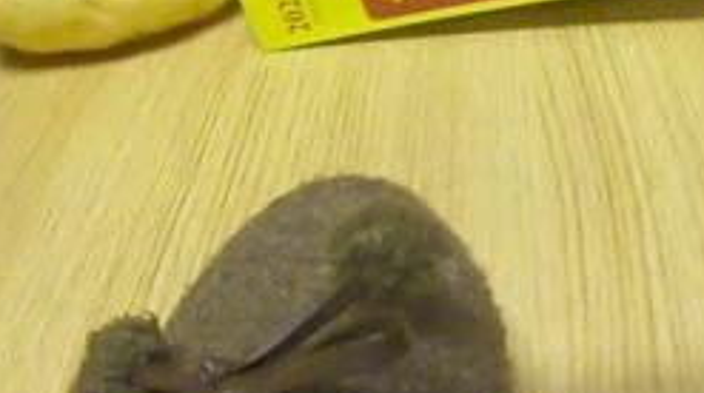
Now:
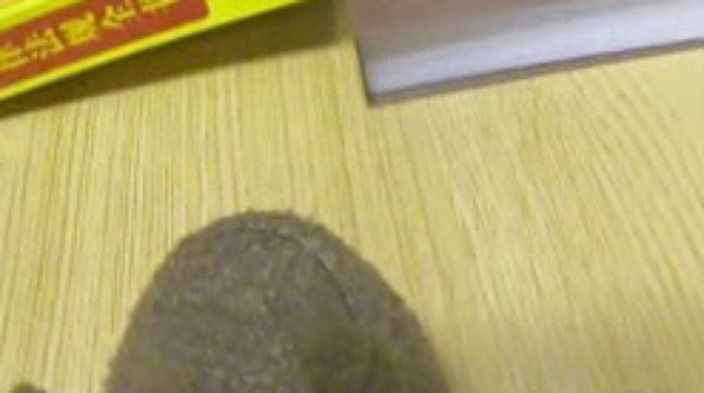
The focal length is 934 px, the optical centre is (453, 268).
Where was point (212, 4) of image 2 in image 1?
out of view
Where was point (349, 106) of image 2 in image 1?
out of view
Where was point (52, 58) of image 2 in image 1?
out of view
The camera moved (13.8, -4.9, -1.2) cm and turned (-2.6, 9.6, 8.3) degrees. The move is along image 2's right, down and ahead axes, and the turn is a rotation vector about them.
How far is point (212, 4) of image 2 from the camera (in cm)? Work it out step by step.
Match in image 1: out of view, so can't triangulate
Depth ~ 35.0 cm
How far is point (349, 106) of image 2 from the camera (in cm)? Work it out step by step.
Match in image 1: out of view, so can't triangulate
Depth ~ 34.5 cm
